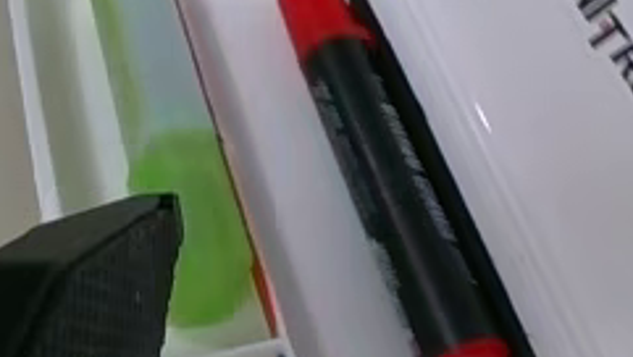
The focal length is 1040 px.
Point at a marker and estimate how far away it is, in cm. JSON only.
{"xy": [458, 347], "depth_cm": 21.4}
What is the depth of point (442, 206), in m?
0.244
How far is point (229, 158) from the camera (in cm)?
25.0
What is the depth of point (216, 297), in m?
0.222
